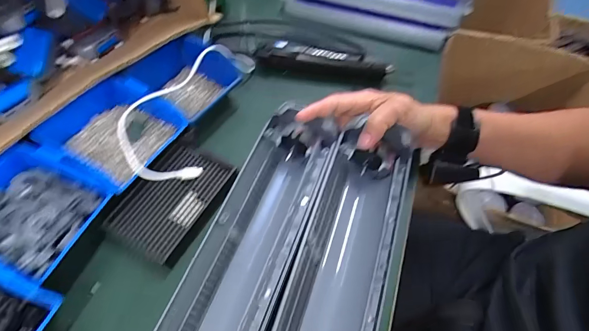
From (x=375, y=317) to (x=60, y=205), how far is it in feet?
1.166

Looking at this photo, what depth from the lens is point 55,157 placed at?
0.371 m

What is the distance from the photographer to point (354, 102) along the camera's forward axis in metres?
0.401

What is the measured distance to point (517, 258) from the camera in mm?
424

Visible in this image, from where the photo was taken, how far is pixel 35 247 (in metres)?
0.354

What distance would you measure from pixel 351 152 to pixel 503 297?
25.0 centimetres

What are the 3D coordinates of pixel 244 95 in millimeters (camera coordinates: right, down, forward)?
(-77, -107, 531)

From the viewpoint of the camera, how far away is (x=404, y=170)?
391mm

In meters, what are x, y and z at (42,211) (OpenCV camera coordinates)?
(-0.276, 0.051, 0.380)

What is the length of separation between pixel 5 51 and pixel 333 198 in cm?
44.8

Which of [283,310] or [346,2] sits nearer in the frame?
[283,310]

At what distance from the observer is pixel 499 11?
1444 millimetres

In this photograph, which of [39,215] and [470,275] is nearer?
[39,215]

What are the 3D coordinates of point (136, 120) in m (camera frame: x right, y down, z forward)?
(-0.207, -0.059, 0.453)

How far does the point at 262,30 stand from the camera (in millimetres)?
596

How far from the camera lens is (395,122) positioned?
0.381 meters

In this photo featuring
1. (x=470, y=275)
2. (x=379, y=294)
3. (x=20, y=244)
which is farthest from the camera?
(x=470, y=275)

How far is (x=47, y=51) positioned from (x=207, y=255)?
14.40 inches

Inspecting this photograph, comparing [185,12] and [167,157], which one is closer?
[167,157]

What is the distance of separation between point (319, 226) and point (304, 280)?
60 mm

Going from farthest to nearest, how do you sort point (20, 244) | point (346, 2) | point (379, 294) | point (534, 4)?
point (534, 4), point (346, 2), point (20, 244), point (379, 294)

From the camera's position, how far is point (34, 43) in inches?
17.77

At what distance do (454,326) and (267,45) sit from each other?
0.464m
